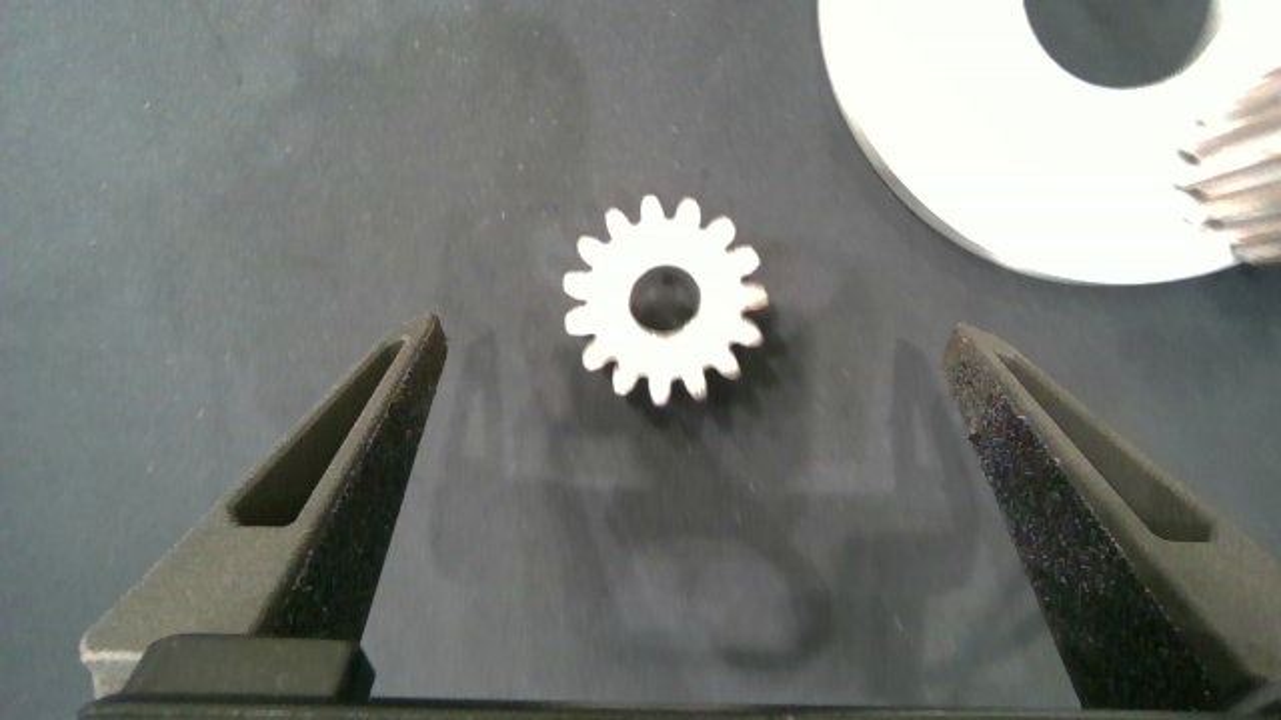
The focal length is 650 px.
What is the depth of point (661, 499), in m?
0.16
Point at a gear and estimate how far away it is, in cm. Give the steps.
Location: (665, 353)
Edge pixels: (606, 242), (737, 374)
Size in the image = √((737 - 606)² + (374 - 242)²) = 186 px
Real size ≈ 3.9 cm
Distance = focal length × real size / size in the image = 650 × 3.9 / 186 = 13.6 cm
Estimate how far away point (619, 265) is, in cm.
13.7
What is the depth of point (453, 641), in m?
0.16
